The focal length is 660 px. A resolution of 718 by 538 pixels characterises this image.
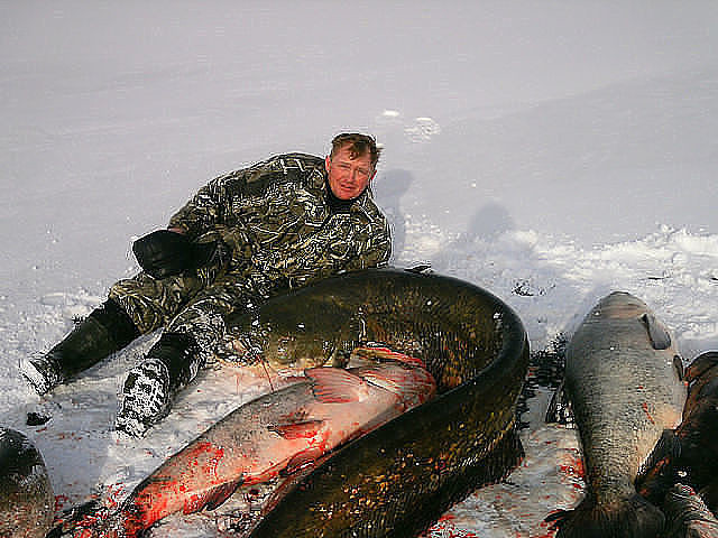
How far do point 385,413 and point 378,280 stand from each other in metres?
0.98

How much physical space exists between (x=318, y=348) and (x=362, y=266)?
0.81 m

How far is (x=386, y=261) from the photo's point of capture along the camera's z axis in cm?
451

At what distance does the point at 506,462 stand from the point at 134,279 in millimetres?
2510

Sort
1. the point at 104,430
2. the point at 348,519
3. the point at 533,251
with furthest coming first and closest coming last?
the point at 533,251 → the point at 104,430 → the point at 348,519

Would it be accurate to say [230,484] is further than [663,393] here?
No

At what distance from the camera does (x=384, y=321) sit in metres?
3.84

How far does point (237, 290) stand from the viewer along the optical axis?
13.7ft

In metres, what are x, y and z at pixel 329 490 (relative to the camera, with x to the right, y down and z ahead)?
(-0.10, 0.77, 2.30)

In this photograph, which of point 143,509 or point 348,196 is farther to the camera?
point 348,196

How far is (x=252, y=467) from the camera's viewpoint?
110 inches

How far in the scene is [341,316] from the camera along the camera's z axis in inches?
150

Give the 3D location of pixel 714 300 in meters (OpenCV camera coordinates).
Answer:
(2.42, 0.22, 4.52)

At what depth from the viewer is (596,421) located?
3.06 metres

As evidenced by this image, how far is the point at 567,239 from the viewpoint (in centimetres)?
547

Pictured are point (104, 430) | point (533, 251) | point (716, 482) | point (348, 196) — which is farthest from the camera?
point (533, 251)

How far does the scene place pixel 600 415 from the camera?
3.08 metres

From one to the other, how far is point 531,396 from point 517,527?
106 cm

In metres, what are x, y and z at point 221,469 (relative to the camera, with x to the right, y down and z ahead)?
(-0.57, 0.82, 2.73)

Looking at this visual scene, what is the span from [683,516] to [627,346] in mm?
1058

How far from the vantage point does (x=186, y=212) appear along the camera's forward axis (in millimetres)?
4461

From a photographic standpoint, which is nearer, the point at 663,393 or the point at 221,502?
the point at 221,502

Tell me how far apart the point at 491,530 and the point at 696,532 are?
0.77 m
